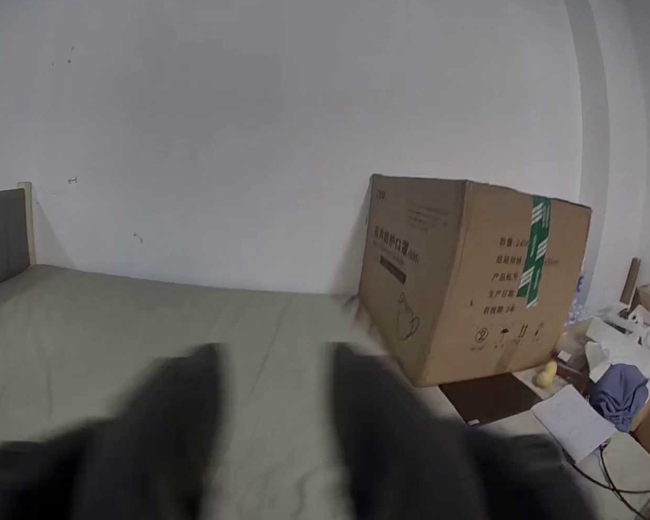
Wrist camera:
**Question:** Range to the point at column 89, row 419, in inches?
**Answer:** 15.0 inches.

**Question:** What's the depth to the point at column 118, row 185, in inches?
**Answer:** 37.6 inches.

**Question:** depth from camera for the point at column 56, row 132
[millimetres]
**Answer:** 817 millimetres.

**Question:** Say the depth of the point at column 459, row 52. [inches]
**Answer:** 41.3 inches.

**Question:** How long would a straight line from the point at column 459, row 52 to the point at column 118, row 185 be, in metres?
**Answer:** 1.590 metres.

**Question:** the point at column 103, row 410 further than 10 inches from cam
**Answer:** Yes.

